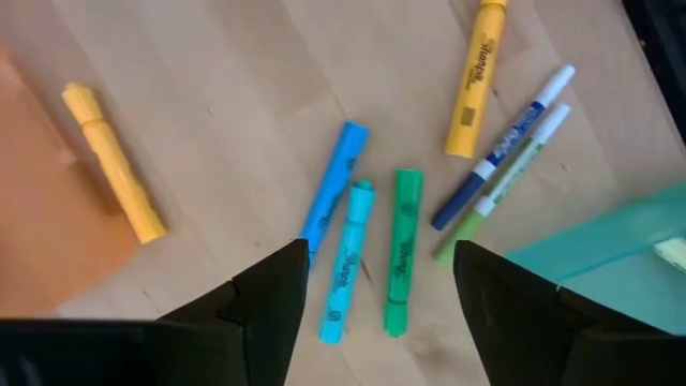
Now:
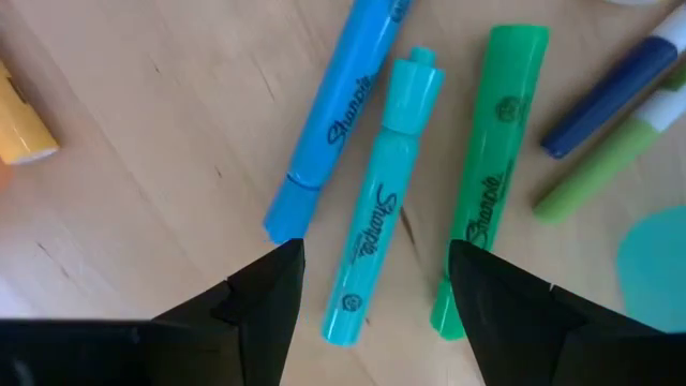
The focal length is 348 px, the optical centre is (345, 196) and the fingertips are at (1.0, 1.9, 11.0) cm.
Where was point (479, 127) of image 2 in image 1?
[395, 217]
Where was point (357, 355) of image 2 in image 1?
[340, 351]
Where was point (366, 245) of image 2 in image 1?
[340, 281]
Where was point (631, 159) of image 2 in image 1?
[476, 230]
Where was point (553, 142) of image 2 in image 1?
[436, 222]
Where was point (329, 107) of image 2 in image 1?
[319, 210]
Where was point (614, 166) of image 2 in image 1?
[467, 234]
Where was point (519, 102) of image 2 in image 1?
[412, 205]
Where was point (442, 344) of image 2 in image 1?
[390, 340]
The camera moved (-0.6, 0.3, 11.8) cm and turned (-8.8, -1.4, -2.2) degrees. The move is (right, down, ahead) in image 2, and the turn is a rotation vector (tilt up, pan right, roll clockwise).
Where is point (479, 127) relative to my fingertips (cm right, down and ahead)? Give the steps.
Match in image 1: (395, 217)
Lens distortion: small
Corrected for the turn = (395, 217) rotated by (8.8, 1.4, 2.2) degrees = (404, 166)
Parallax in x = 404 - 479 = -75 px
Pixels from centre = 404 - 345 = 59 px
Depth = (focal length * move right - pixels from centre * move ahead) / parallax = (348 * (-0.6) - 59 * 11.8) / (-75) = (-208.8 - 696.2) / (-75) = -905 / (-75) = 12.1 cm
Right of the camera = (x - centre x) * depth / focal length = (479 - 345) * 12.1 / 348 = 4.7 cm
Down from the camera = (y - centre y) * depth / focal length = (127 - 196) * 12.1 / 348 = -2.4 cm
From the fingertips = (right, down, depth) - fingertips = (4.7, -2.4, 12.1) - (1.0, 1.9, 11.0) = (3.7, -4.3, 1.1) cm
Would closing now pinch that exact spot? no
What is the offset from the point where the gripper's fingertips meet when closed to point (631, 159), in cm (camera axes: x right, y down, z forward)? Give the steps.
Match in image 1: (476, 230)
Lens distortion: small
Corrected for the turn = (476, 230) rotated by (8.8, 1.4, 2.2) degrees = (485, 182)
Parallax in x = 485 - 631 = -146 px
Pixels from centre = 485 - 345 = 140 px
Depth = (focal length * move right - pixels from centre * move ahead) / parallax = (348 * (-0.6) - 140 * 11.8) / (-146) = (-208.8 - 1652) / (-146) = -1860.8 / (-146) = 12.7 cm
Right of the camera: about 10.6 cm
Down from the camera: about -1.4 cm
From the fingertips = (right, down, depth) - fingertips = (10.6, -1.4, 12.7) - (1.0, 1.9, 11.0) = (9.6, -3.3, 1.7) cm
Would closing now pinch that exact spot? no
